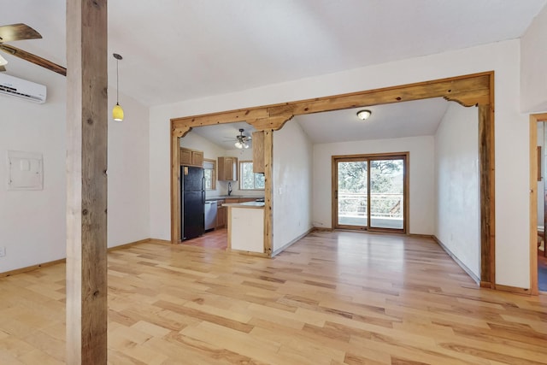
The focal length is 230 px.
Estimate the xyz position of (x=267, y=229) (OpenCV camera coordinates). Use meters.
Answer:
(-0.11, 0.79, 3.94)

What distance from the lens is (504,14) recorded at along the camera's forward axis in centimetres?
229

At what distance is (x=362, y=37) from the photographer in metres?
2.70

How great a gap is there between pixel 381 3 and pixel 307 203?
429cm

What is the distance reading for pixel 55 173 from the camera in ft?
11.8

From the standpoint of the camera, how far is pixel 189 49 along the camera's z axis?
312cm

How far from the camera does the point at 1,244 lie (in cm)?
306

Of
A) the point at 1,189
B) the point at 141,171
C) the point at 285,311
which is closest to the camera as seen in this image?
the point at 285,311

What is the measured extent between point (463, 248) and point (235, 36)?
4.23 m

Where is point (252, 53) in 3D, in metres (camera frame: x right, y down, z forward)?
(-0.28, -1.72, 3.11)

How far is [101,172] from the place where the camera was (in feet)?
4.37

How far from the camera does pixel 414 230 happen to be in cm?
555

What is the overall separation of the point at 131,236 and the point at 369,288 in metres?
4.39

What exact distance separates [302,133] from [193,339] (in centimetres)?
455

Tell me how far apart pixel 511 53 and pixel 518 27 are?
276 millimetres

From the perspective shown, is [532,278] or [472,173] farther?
[472,173]

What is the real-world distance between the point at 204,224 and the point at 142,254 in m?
1.79

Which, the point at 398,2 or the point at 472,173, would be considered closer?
the point at 398,2

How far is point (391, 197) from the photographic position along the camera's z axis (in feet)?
19.3

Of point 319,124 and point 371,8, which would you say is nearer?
point 371,8

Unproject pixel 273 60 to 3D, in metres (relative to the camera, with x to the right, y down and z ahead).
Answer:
(0.01, -1.68, 3.21)

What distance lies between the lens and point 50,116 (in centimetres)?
355

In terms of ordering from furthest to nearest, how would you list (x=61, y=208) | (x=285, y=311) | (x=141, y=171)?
(x=141, y=171), (x=61, y=208), (x=285, y=311)
